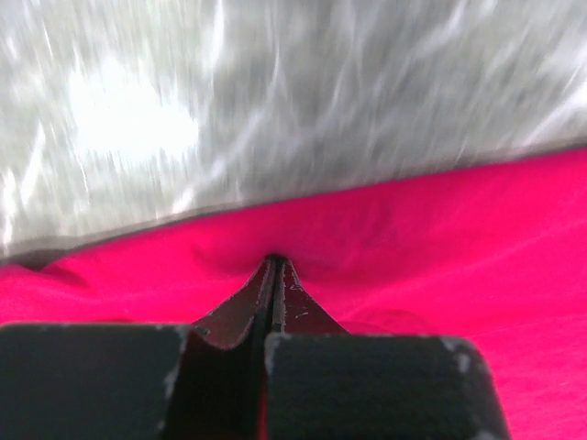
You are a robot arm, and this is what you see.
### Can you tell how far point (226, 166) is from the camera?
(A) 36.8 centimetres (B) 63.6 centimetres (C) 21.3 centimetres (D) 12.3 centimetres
(D) 12.3 centimetres

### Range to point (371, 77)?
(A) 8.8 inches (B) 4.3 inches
(B) 4.3 inches

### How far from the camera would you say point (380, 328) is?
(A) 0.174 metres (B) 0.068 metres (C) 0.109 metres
(A) 0.174 metres

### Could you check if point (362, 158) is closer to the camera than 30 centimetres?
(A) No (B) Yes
(B) Yes

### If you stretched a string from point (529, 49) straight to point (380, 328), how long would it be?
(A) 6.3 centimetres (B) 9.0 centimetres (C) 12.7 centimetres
(C) 12.7 centimetres

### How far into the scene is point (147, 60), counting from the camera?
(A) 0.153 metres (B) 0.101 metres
(B) 0.101 metres

